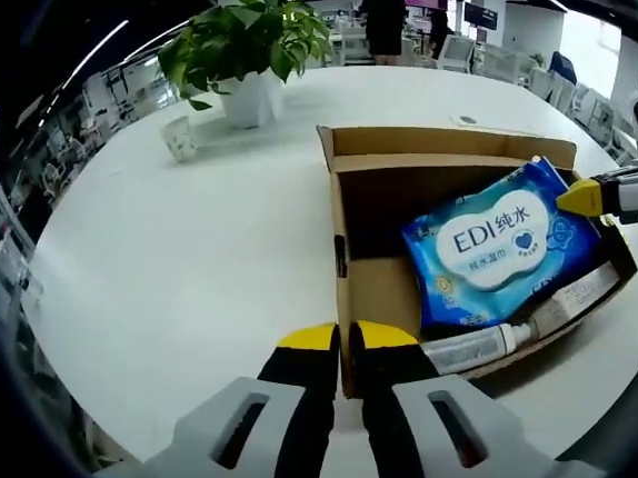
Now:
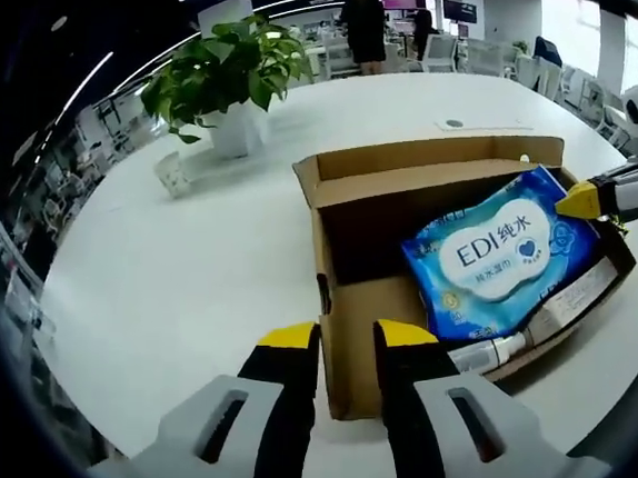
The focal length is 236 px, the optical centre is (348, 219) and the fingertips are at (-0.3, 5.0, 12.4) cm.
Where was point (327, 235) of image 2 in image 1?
[343, 201]
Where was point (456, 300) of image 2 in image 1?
[450, 285]
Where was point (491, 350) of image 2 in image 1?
[499, 338]
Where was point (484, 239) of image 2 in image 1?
[481, 227]
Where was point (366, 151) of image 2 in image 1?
[382, 131]
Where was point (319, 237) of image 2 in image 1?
[338, 199]
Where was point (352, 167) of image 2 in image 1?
[367, 145]
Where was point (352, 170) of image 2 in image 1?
[367, 149]
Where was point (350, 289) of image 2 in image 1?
[357, 264]
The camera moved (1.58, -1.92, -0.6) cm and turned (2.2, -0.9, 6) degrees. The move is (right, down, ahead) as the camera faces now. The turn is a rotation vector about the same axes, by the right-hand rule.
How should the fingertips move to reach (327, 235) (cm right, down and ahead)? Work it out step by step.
Match in image 1: (343, 201)
Lens distortion: small
Without the rotation = (343, 201) rotated by (-2.2, 0.9, -6) degrees = (345, 211)
Shift in y = 211 − 235 = -24 px
Pixels from centre = 211 − 219 = -8 px
Depth = (focal length × move down − pixels from centre × move ahead) ÷ shift = (236 × (-1.92) − (-8) × (-0.6)) ÷ (-24) = (-453.12 − 4.8) ÷ (-24) = -457.92 ÷ (-24) = 19.1 cm
Right of the camera = (x − centre x) × depth ÷ focal length = (327 − 348) × 19.1 ÷ 236 = -1.7 cm
Down from the camera = (y − centre y) × depth ÷ focal length = (235 − 219) × 19.1 ÷ 236 = 1.3 cm
From the fingertips = (right, down, depth) − fingertips = (-1.7, 1.3, 19.1) − (-0.3, 5.0, 12.4) = (-1.4, -3.7, 6.7) cm
Would the fingertips close on that exact spot? no
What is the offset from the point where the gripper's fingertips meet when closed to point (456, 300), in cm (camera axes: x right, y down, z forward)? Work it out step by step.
Match in image 1: (450, 285)
Lens distortion: too large to triangulate
Depth ≈ 15.9 cm
Right of the camera ≈ 8.3 cm
Down from the camera ≈ 6.2 cm
From the fingertips = (right, down, depth) − fingertips = (8.3, 6.2, 15.9) − (-0.3, 5.0, 12.4) = (8.6, 1.2, 3.5) cm
Would the fingertips close on that exact spot? no
